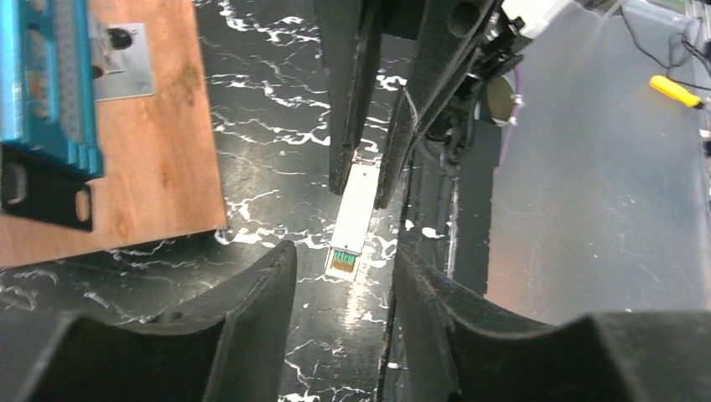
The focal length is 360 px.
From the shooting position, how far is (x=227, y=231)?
419 millimetres

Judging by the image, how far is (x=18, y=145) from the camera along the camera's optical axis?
0.104m

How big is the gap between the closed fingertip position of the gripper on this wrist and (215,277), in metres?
0.301

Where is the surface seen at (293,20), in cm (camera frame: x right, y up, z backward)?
(-7.8, 25.8, -50.5)

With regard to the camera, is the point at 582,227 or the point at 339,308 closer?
the point at 339,308

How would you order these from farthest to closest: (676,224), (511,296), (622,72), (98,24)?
1. (622,72)
2. (676,224)
3. (511,296)
4. (98,24)

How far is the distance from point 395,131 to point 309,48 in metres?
0.422

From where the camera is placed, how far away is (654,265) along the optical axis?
1.739ft

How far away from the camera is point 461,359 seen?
0.202ft

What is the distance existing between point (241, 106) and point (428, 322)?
1.416 feet

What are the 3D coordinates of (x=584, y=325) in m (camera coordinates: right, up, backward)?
(0.023, -0.012, -0.035)

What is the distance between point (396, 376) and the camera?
1.374 ft

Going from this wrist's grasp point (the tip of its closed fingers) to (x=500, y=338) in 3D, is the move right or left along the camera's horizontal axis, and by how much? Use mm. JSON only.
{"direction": "right", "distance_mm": 22}

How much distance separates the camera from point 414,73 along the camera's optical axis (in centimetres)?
11.6

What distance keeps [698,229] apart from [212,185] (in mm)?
724

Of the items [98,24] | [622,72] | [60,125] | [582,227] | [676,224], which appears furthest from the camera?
[622,72]

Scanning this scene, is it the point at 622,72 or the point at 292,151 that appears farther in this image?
the point at 622,72

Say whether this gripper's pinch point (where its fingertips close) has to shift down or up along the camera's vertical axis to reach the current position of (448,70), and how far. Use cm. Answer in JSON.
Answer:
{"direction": "up", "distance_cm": 6.0}

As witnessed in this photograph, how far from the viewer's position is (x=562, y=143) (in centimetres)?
54.7

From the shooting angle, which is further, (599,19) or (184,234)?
(599,19)

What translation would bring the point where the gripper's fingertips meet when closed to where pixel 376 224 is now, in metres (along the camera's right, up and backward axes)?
(0.037, -0.007, -0.308)

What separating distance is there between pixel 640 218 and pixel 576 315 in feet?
0.653

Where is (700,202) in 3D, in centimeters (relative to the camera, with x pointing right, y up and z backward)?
(56.7, 0.4, -57.7)

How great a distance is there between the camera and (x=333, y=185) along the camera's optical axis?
152 millimetres

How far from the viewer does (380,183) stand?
146 millimetres

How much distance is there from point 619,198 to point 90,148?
0.654 m

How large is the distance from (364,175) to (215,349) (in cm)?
10.0
